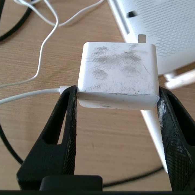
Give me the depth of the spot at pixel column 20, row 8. Looks like 26.6 cm.
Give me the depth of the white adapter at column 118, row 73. Looks like 11.5 cm.
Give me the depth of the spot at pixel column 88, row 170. Looks like 24.4 cm.
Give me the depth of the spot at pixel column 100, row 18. Looks like 27.0 cm.
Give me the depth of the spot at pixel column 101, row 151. Looks like 24.7 cm.
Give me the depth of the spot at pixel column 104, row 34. Looks like 26.8 cm.
